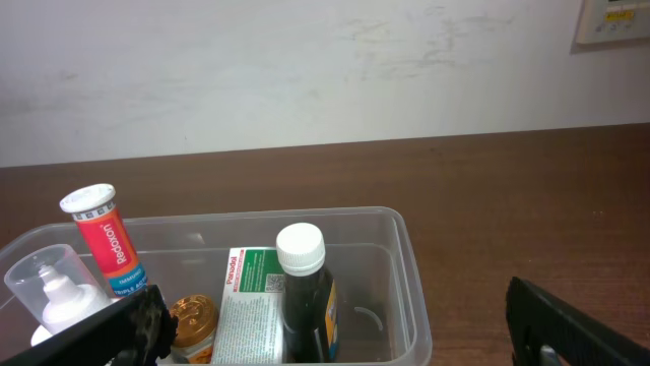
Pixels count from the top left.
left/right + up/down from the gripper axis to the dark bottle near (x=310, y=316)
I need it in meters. The alignment correction needed for the dark bottle near (x=310, y=316) in the gripper frame is 0.008 m to the left and 0.102 m down.
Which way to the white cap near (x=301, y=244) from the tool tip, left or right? Left, that's it.
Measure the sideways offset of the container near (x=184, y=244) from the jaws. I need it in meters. Close to 0.131 m to the left.
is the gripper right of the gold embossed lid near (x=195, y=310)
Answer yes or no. yes
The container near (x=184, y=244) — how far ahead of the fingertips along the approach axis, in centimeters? 18.4 cm more.
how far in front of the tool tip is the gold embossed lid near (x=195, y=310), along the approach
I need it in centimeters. The gold embossed lid near (x=195, y=310): 10.9 cm.
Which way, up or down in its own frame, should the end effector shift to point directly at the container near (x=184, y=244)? To aim directly at the container near (x=184, y=244), the end effector must shift, in its own frame, down.
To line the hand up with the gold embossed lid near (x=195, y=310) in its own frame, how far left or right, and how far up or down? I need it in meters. The gripper should go 0.094 m to the left and 0.117 m down.
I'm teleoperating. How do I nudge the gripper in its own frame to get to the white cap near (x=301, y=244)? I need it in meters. Measured from the fingertips in the gripper frame, the white cap near (x=301, y=244) lies 0.014 m to the left, 0.050 m down and 0.099 m forward.
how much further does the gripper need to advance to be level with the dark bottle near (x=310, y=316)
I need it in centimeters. Close to 9.1 cm.
